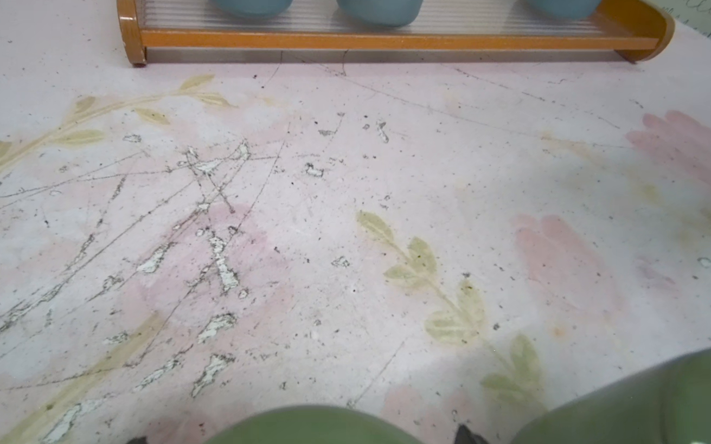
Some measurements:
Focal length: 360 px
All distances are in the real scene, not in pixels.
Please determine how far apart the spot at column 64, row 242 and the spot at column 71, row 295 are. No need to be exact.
approx. 1 inch
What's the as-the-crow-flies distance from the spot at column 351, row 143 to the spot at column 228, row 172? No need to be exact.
approx. 3 inches
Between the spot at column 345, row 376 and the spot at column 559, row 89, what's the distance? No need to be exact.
approx. 13 inches
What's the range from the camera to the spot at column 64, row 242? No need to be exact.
approx. 6 inches
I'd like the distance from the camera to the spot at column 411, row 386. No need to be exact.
approx. 6 inches
